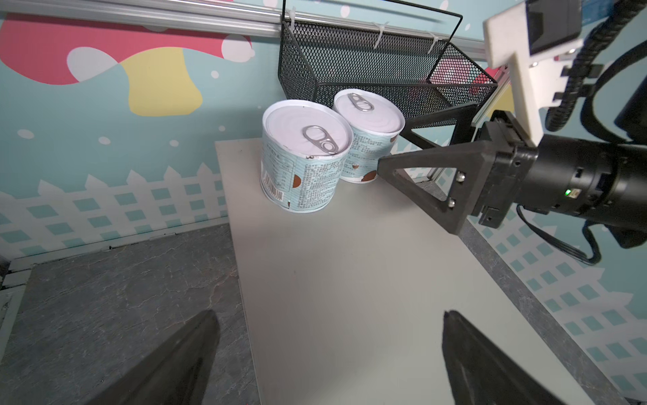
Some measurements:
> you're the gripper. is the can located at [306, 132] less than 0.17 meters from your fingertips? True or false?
True.
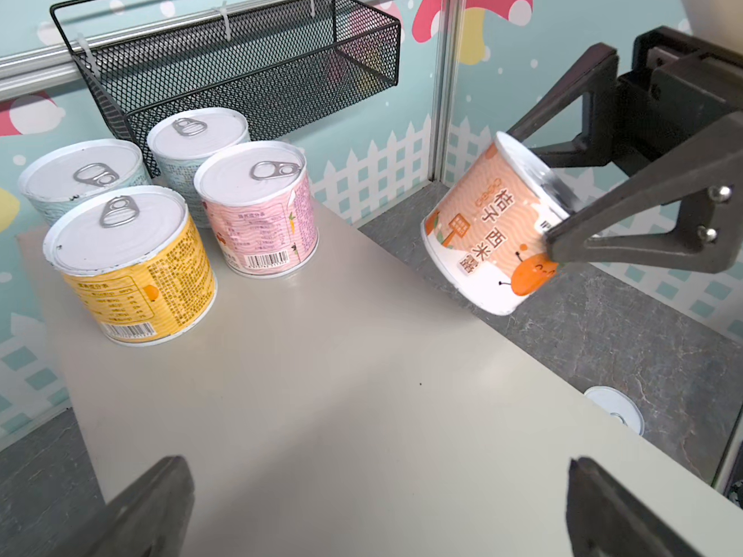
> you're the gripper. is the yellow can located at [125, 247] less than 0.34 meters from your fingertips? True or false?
True.
